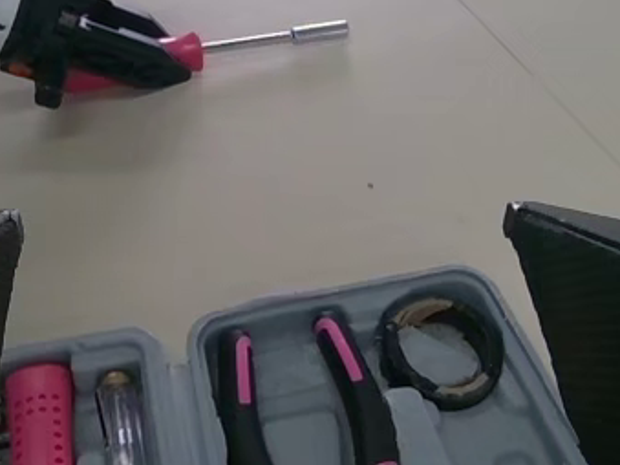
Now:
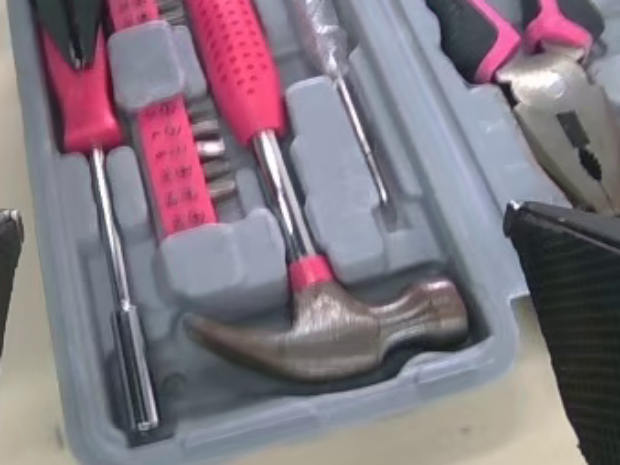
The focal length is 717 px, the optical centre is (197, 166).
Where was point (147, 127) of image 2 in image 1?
out of view
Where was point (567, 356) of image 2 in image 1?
on the gripper
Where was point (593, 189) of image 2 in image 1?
out of view
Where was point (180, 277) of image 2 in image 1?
out of view
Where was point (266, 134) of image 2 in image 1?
out of view
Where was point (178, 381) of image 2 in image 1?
out of view
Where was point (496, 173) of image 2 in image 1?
out of view
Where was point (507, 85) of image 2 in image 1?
out of view
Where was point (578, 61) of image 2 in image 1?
out of view
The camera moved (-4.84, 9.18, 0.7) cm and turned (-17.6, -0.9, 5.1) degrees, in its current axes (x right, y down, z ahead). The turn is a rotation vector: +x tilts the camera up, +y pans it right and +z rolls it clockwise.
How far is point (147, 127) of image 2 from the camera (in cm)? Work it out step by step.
In image 1: out of view, so can't triangulate
Estimated depth ≈ 22.3 cm
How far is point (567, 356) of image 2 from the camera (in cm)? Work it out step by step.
In image 1: it moves with the camera, so can't triangulate
Estimated depth ≈ 8.7 cm
